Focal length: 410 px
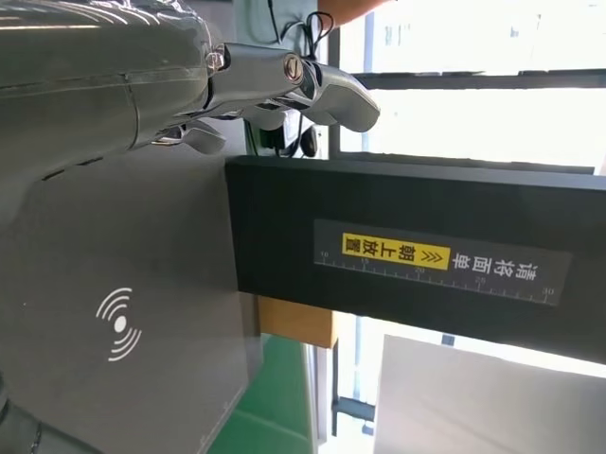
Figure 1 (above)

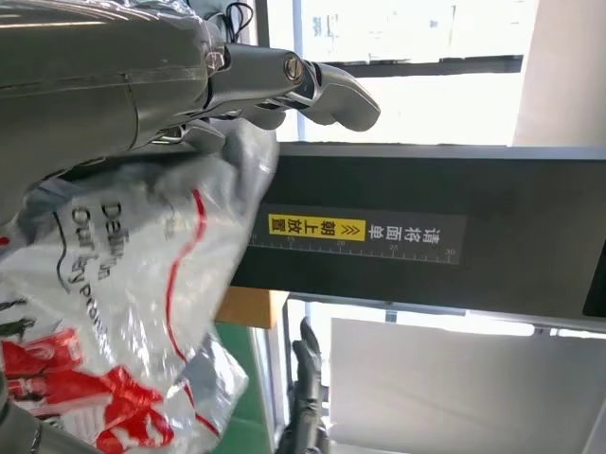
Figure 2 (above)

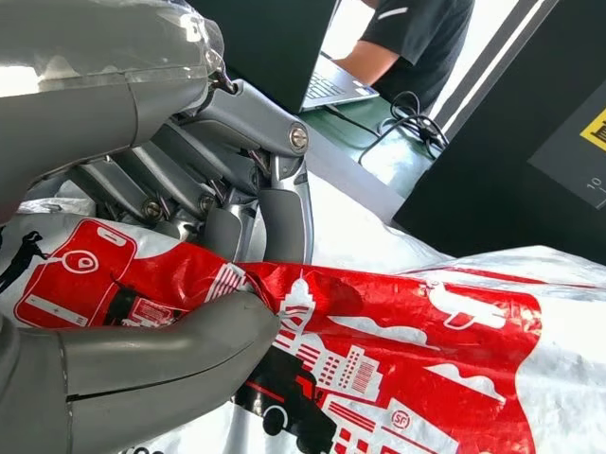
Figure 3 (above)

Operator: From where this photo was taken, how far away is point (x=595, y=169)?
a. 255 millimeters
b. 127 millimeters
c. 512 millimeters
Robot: a.
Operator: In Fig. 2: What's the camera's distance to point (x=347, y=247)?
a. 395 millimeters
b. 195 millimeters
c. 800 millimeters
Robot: a.
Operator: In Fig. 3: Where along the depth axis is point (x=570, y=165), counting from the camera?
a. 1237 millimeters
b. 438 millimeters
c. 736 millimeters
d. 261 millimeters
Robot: d.
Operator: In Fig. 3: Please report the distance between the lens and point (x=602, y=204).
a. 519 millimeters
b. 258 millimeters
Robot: b.
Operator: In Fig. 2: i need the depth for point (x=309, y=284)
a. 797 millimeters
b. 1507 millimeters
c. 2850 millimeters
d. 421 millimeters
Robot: d.
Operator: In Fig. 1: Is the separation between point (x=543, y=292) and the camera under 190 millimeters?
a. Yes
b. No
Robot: b.
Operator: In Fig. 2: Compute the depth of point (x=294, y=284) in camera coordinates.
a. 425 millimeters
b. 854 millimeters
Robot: a.
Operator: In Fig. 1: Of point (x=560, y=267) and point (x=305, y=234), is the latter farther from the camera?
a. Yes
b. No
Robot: a.
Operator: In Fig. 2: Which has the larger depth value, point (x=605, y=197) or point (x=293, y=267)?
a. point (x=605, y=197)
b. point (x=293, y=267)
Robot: b.
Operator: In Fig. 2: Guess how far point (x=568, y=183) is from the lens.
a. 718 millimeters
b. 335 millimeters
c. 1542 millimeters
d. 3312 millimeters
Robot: b.
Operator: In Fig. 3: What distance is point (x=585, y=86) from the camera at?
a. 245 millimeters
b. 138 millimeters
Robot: a.
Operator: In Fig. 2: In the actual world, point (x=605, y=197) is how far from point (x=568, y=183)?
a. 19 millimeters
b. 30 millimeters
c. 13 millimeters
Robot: b.
